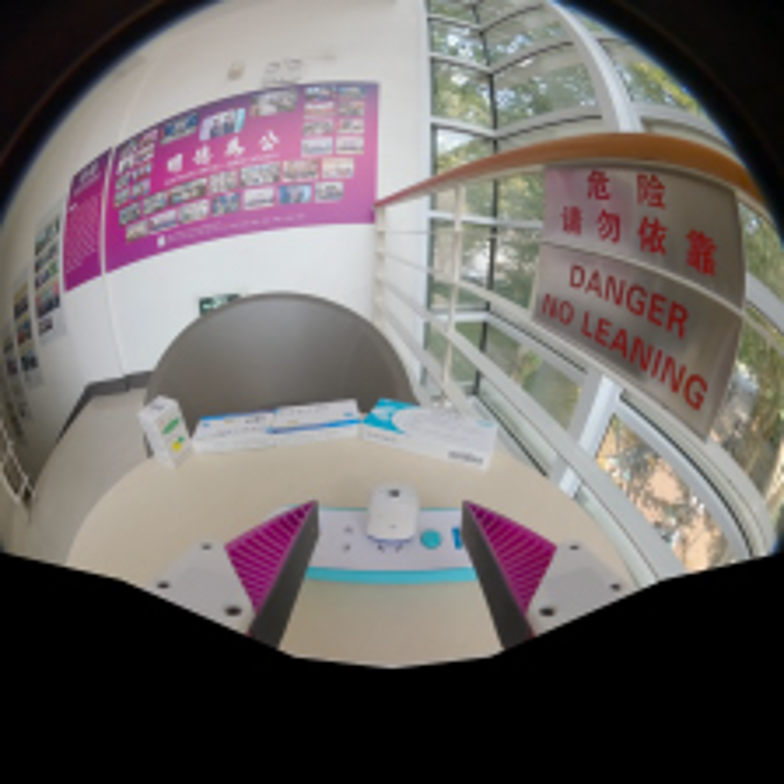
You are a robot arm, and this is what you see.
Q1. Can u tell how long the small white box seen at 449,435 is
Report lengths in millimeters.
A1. 153 mm.

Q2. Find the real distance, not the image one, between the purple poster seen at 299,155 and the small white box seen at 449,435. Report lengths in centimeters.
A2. 206.7 cm.

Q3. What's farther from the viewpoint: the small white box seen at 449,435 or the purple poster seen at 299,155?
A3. The purple poster.

